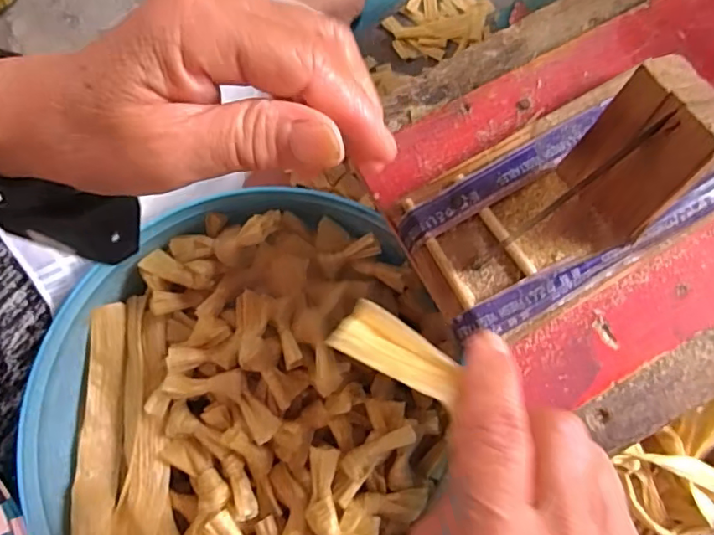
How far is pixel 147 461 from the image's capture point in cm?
37.1

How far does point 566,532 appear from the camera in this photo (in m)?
0.16

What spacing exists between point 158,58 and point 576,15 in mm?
263

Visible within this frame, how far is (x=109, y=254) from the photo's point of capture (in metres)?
0.25

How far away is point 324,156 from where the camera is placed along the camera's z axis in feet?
0.55

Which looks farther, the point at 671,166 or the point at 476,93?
the point at 476,93

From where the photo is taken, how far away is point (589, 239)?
0.839 feet

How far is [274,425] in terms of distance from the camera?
35.9cm

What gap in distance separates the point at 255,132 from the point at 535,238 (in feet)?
0.48

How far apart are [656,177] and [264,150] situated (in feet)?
0.52

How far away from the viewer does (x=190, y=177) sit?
0.17m

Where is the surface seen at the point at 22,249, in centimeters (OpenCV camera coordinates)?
(-22.8, -1.2, 37.6)

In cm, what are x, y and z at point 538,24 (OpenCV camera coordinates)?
(10.9, -14.6, 31.9)

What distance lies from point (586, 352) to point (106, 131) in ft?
0.74

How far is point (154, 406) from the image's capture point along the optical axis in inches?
14.46

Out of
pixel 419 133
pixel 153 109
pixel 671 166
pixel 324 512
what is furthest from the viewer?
pixel 324 512

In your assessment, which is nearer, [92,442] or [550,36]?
[550,36]

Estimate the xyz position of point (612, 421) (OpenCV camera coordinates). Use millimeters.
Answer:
(126, 76, 264)

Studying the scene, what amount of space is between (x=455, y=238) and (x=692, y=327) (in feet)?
0.41

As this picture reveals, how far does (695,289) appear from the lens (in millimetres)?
266

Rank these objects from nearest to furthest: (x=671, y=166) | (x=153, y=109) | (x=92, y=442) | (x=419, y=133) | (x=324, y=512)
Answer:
(x=153, y=109) → (x=671, y=166) → (x=419, y=133) → (x=324, y=512) → (x=92, y=442)

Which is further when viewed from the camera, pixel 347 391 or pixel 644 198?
pixel 347 391

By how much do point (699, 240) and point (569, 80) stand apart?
0.11 m
